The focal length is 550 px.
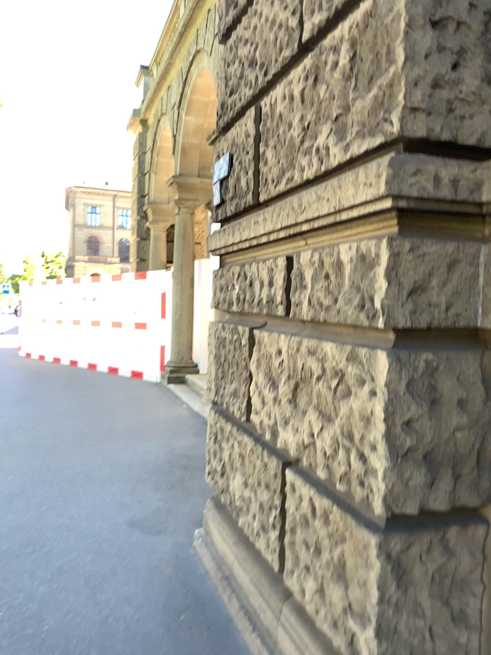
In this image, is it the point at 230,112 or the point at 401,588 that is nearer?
the point at 401,588

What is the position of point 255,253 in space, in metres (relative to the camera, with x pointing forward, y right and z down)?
(2.43, 0.04, -0.32)

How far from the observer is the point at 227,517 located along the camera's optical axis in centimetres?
291

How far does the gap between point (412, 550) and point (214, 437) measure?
173cm

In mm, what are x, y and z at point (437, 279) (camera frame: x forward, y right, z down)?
(1524, 533, -130)

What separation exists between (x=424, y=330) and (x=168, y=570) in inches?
86.3

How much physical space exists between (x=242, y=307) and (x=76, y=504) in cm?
231

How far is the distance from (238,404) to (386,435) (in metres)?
1.28

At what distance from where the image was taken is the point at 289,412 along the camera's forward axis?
2.07 meters

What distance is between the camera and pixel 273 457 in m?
2.22

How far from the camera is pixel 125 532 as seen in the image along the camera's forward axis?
351 cm

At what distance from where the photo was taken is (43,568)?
3.03 metres

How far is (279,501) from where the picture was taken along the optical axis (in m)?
2.15

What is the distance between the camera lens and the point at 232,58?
282cm

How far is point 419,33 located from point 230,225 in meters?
1.47

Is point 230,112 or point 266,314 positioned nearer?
point 266,314

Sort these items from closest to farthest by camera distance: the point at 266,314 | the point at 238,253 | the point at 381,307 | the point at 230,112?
the point at 381,307 → the point at 266,314 → the point at 238,253 → the point at 230,112

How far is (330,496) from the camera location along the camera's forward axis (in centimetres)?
176

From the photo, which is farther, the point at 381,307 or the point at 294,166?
the point at 294,166

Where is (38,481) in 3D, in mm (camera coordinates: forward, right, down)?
(4461, -1702, 1270)

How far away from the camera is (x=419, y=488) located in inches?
59.1

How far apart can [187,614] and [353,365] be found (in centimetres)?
168

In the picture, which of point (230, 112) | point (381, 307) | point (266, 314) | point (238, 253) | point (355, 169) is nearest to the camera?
point (381, 307)
